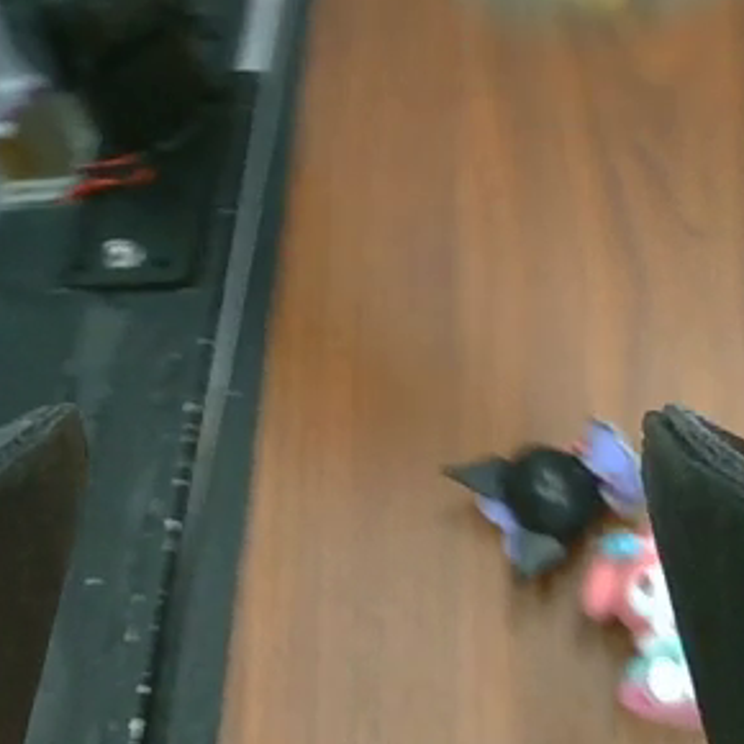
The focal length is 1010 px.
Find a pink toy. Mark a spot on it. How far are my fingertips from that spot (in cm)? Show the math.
Where the fingertips would meet: at (357, 424), depth ~ 14.9 cm
Pink toy: at (622, 593), depth ~ 31.7 cm
Ahead = object depth - fingertip depth = 31.7 - 14.9 = 16.8 cm
Right of the fingertips ~ 8.2 cm
Down from the fingertips ~ 7.4 cm
Straight-line distance = sqrt(ahead**2 + right**2 + down**2) = sqrt(16.8**2 + 8.2**2 + 7.4**2) = 20.1 cm
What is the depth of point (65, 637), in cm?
38.1
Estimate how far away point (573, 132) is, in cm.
45.7
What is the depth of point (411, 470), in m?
0.389
